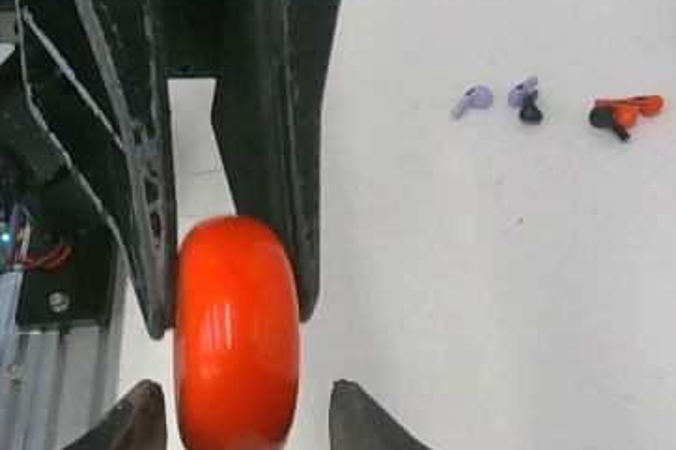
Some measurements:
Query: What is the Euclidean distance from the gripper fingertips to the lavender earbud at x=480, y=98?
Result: Roughly 449 mm.
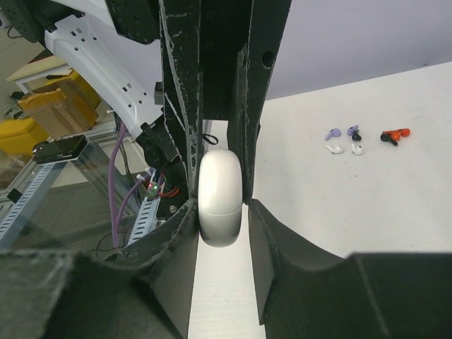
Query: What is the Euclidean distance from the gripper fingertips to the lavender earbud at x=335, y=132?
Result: Roughly 435 mm.
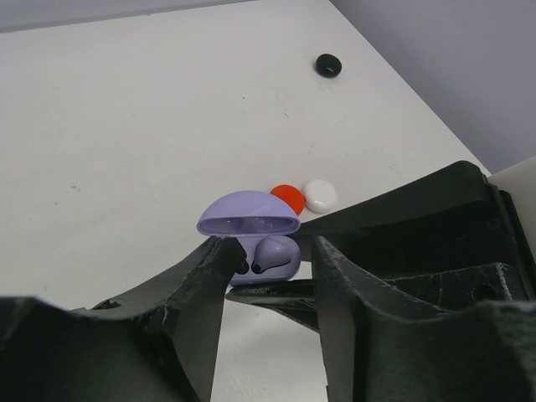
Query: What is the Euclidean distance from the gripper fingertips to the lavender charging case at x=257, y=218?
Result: Roughly 13 mm.
